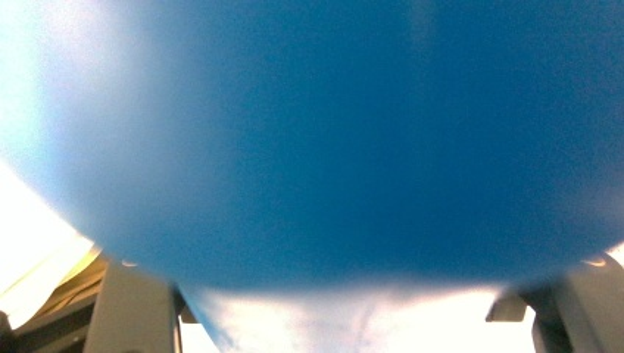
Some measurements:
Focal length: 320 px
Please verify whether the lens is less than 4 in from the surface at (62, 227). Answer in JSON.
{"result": false}
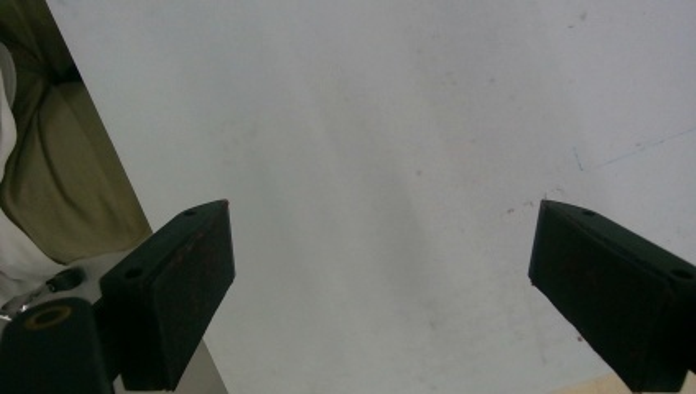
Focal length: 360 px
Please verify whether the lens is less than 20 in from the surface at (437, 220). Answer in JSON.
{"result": true}
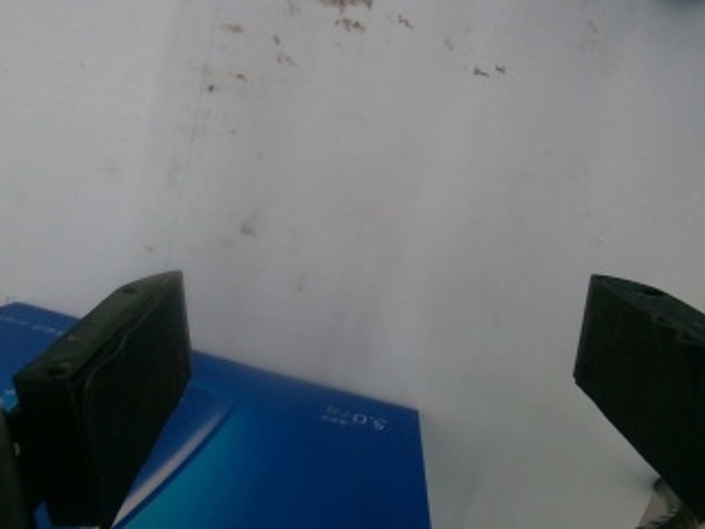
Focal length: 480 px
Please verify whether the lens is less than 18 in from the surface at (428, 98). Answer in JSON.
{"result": true}
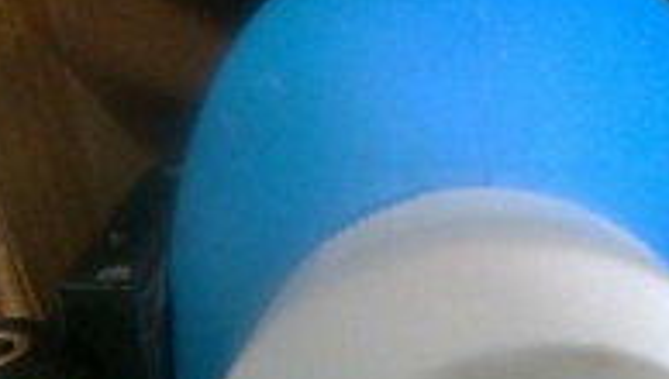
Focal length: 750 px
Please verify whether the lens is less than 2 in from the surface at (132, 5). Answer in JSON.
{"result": false}
